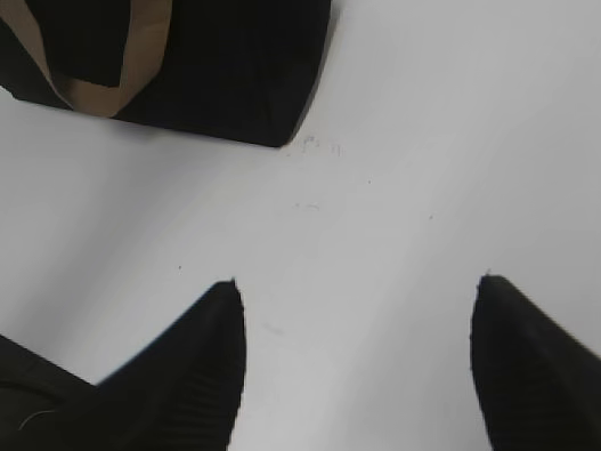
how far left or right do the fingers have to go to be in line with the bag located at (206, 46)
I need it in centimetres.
left by 10.1 centimeters

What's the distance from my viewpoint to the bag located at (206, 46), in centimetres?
38.6 centimeters

